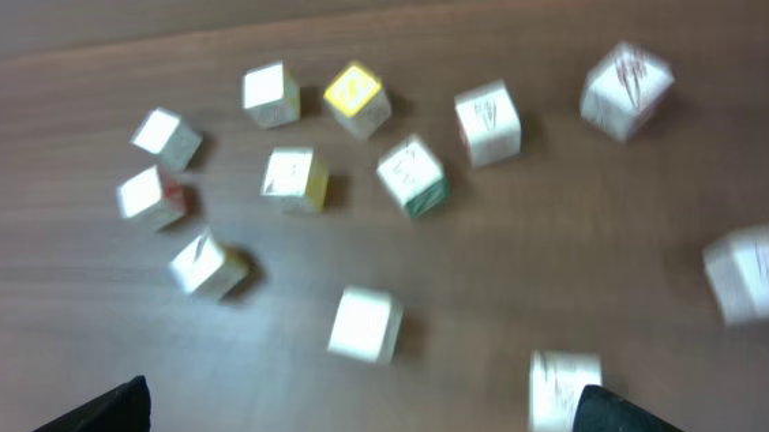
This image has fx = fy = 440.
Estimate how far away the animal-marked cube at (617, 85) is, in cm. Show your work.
Actual size: about 3.9 cm
Edge pixels: (592, 70), (654, 109)
Size in pixels = sqrt((654 - 592)^2 + (109 - 70)^2) = 73 px
Depth = focal length * actual size / size in pixels = 440 * 3.9 / 73 = 23.5 cm
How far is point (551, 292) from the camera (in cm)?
24.4
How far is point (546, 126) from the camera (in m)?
0.273
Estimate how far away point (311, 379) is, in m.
0.269
